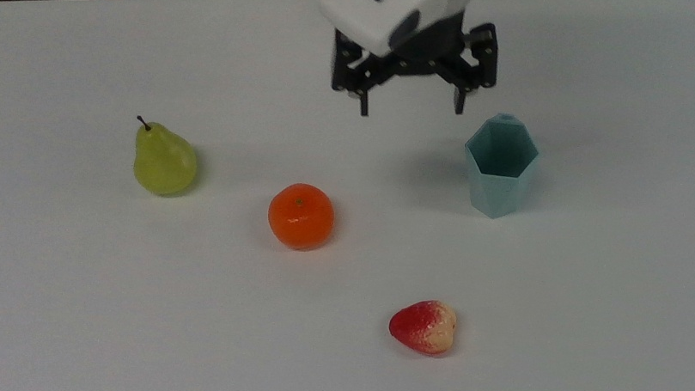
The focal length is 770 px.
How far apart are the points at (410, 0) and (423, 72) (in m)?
0.146
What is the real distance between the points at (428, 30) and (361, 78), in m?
0.118
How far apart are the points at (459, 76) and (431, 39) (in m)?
0.082
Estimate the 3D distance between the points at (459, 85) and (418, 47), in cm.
9.6
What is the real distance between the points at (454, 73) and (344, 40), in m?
0.102
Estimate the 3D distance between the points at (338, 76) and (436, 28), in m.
0.120
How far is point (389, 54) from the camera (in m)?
0.667
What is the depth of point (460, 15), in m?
0.616
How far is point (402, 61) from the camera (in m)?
0.664
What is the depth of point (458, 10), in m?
0.607
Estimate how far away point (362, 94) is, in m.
0.715
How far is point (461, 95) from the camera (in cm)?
73.1
